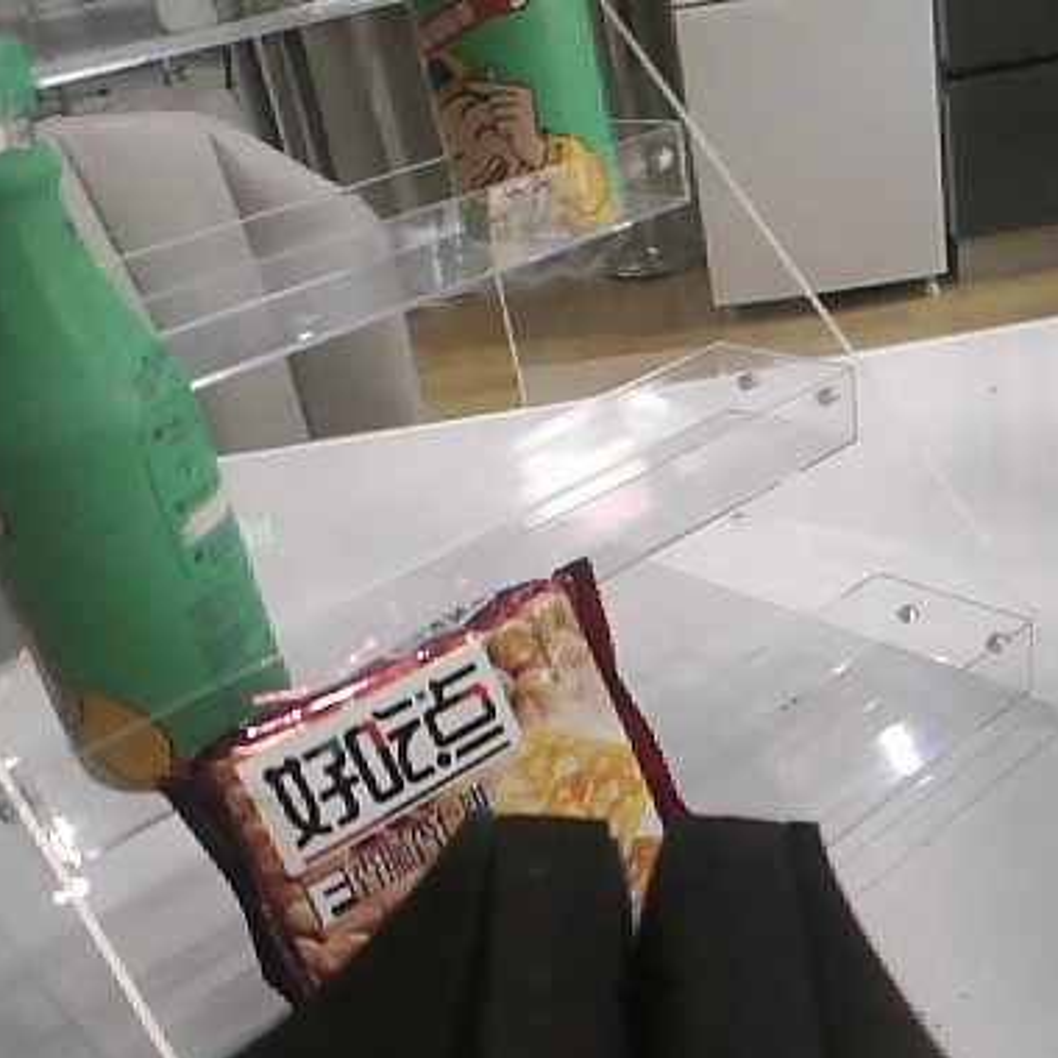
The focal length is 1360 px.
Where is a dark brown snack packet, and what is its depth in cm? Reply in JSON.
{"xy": [321, 806], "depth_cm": 37.1}
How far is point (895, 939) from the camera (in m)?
0.441
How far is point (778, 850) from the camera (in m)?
0.109
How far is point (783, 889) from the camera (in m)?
0.103
